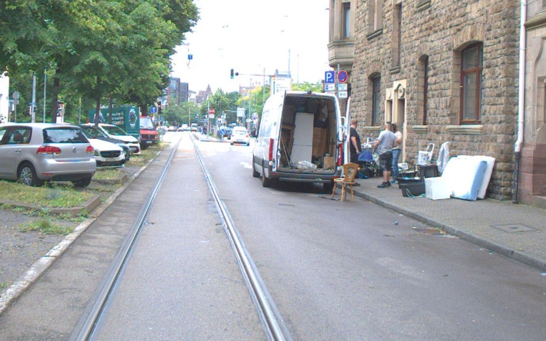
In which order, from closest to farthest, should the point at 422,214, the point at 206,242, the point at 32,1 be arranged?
1. the point at 206,242
2. the point at 32,1
3. the point at 422,214

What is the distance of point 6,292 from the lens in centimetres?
700

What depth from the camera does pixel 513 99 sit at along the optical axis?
57.9ft

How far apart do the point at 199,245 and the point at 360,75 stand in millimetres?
23238

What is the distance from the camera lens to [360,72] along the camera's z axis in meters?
33.0

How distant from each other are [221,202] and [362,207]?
3.23 m

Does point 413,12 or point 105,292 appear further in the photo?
point 413,12

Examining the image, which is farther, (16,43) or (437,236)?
(16,43)

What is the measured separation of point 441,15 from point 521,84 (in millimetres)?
5498

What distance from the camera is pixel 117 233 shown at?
37.7 ft

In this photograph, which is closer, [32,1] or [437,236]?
[437,236]

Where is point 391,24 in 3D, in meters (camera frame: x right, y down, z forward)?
(4.02, -4.77, 27.43)

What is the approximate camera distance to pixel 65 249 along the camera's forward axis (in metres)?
9.43

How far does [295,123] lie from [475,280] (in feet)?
45.0

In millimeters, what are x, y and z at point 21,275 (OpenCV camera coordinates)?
(-2482, 996, 7760)

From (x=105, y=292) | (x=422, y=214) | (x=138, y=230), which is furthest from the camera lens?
(x=422, y=214)

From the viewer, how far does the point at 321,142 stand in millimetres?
22823

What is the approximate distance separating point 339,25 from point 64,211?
78.2 feet

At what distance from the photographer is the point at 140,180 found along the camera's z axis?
888 inches

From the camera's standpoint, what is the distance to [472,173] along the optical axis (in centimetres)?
1825

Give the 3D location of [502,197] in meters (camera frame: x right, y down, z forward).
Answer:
(4.97, 0.54, 17.79)

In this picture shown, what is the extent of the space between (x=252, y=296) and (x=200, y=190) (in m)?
12.6

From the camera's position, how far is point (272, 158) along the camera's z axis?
21.0 m
